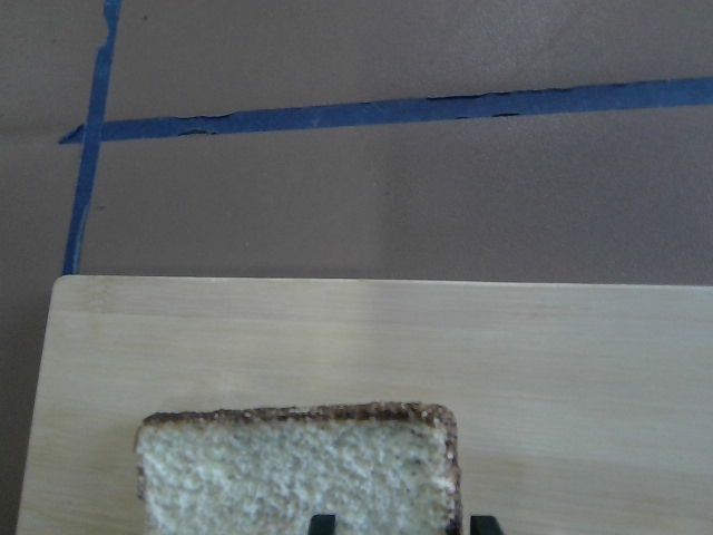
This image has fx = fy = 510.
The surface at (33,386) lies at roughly 8.9 in from the camera.
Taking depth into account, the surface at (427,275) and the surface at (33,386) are 7.1 in apart.
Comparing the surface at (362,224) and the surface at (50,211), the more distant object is the surface at (50,211).
